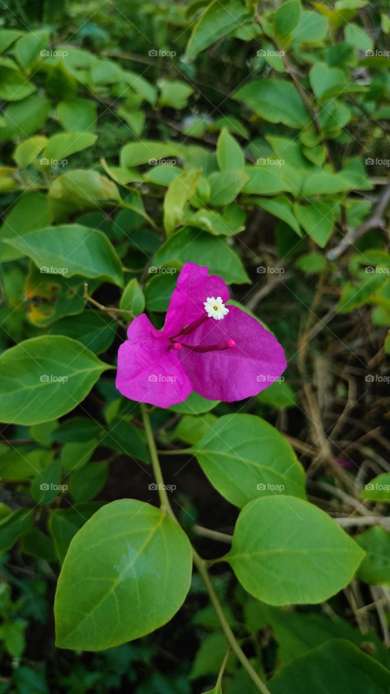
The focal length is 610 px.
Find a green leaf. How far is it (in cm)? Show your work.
Location: (121, 577)
Edge pixels: (68, 647), (167, 515)
Apparent size = √((167 - 68)² + (647 - 515)²) = 165 px
Actual size ≈ 5.0 cm
Depth = focal length · actual size / apparent size = 610 · 5.0 / 165 = 18.5 cm
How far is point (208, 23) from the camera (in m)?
0.250
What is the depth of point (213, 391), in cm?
20.6
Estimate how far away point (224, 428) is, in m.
0.232
